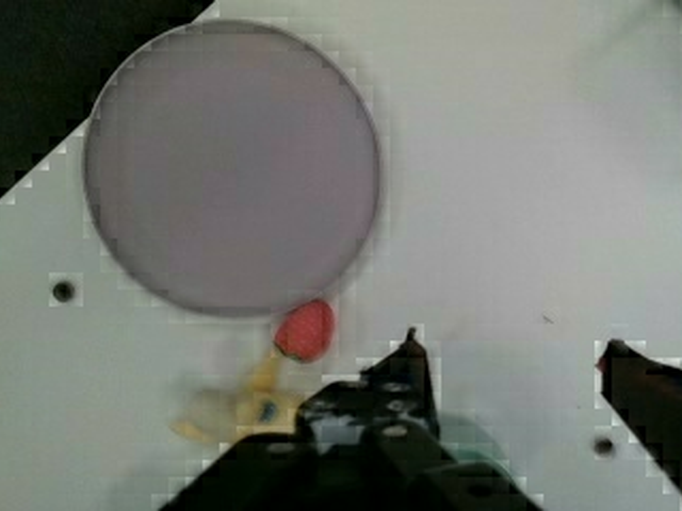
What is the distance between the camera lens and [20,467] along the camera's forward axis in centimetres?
56.4

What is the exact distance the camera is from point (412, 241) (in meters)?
0.557

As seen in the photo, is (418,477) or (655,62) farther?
(655,62)

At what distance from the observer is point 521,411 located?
54.8 centimetres

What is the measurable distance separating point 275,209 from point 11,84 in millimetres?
990

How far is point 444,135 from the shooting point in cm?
55.8

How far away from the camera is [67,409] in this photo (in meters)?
0.564

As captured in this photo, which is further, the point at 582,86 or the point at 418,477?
the point at 582,86

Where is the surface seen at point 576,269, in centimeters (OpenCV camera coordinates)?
(20.1, 1.2, 55.0)

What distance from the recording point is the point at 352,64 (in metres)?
0.562

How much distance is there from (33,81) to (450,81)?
1.020 m

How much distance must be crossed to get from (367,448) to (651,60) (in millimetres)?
555

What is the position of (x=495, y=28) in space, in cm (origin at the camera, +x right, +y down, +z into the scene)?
(13.3, -19.6, 55.8)

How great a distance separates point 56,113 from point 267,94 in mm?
913

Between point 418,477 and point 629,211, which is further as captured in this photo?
point 629,211

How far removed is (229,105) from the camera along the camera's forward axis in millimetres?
543

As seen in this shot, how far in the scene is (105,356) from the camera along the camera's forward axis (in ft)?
1.848

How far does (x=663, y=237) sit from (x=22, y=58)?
47.58 inches

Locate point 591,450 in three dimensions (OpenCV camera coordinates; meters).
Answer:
(0.211, 0.165, 0.544)

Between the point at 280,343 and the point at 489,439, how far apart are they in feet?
0.633

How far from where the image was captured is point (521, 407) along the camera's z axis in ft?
1.798
